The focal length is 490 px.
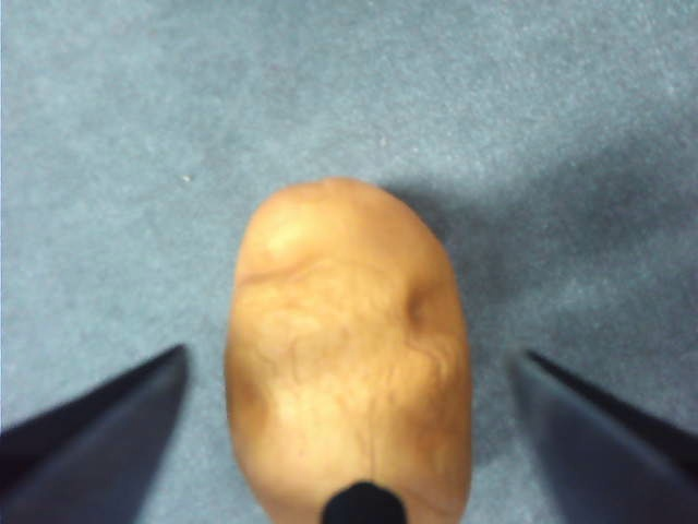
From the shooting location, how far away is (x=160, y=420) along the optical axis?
0.363 ft

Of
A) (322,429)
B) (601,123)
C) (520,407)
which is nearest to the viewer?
(322,429)

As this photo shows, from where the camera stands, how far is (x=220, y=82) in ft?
0.49

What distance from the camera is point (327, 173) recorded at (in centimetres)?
15.2

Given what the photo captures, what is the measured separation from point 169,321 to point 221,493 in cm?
5.8

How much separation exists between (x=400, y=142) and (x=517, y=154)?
3.6cm

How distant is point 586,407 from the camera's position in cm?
9.9

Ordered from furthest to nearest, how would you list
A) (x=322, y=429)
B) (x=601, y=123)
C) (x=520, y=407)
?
(x=601, y=123) > (x=520, y=407) > (x=322, y=429)

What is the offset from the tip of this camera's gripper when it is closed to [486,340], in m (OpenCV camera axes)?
(0.040, -0.001, 0.020)

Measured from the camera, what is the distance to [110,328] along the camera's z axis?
6.17 inches

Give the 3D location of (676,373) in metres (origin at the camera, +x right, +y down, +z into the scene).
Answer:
(0.099, 0.035, 0.153)

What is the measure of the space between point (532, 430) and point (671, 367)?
0.06m

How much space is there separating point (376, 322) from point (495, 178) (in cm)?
7.8

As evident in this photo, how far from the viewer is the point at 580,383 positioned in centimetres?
10.9

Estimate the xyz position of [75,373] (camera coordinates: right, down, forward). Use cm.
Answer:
(-9.0, 3.6, 15.8)

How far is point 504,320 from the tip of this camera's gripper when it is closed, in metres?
0.05

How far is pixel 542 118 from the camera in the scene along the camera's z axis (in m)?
0.15

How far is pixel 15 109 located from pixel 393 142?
11.8cm

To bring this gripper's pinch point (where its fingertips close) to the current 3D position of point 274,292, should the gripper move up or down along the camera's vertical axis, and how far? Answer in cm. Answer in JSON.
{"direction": "up", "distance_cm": 2.0}

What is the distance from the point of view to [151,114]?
152 millimetres

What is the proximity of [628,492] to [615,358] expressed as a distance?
0.240 feet

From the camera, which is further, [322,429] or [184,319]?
[184,319]

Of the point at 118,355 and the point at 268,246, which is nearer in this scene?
the point at 268,246

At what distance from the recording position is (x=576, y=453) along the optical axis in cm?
10.3

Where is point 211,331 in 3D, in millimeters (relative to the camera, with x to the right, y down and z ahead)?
(-46, 22, 156)

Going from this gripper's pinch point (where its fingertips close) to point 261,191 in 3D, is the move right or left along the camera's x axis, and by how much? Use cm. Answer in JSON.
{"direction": "left", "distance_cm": 3.0}
